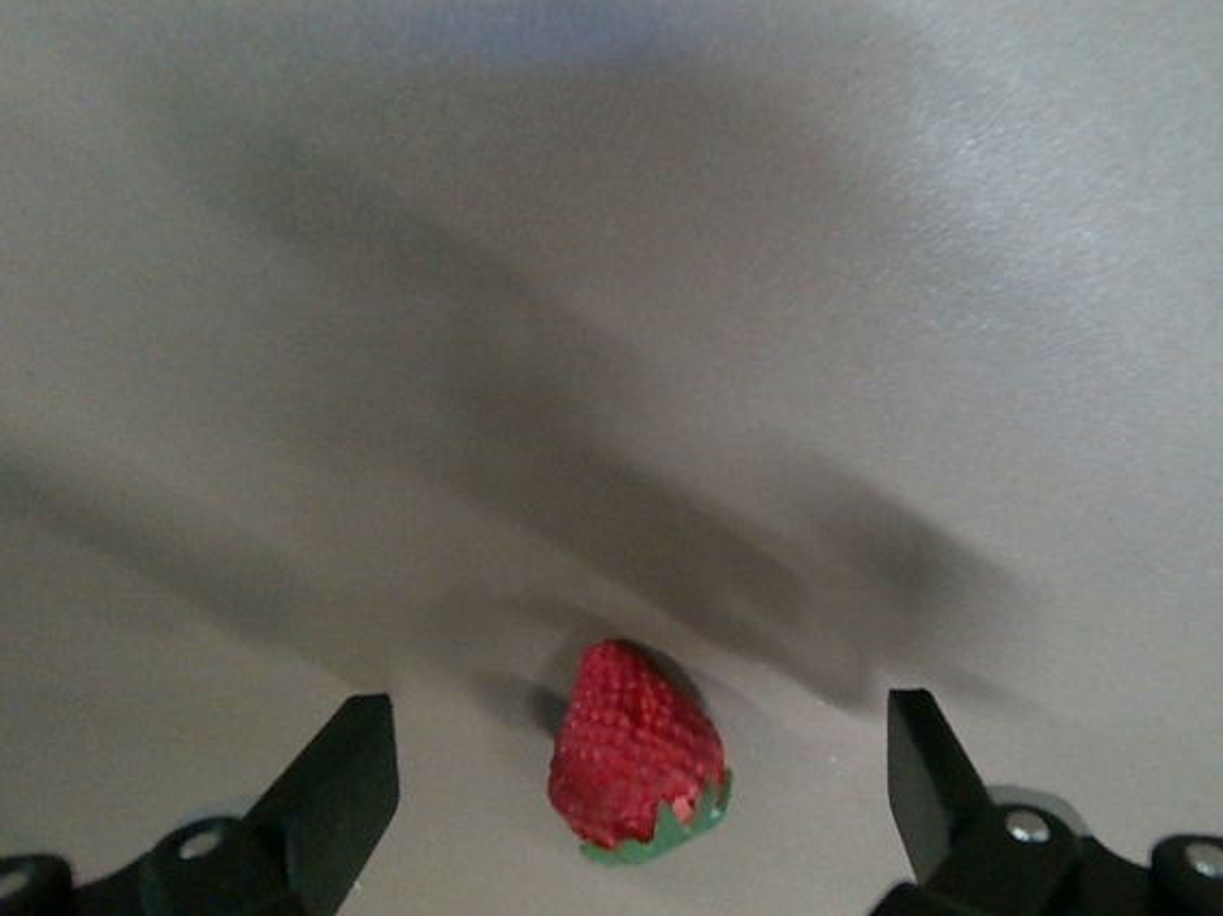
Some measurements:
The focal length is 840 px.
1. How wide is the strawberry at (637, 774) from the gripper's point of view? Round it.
3 cm
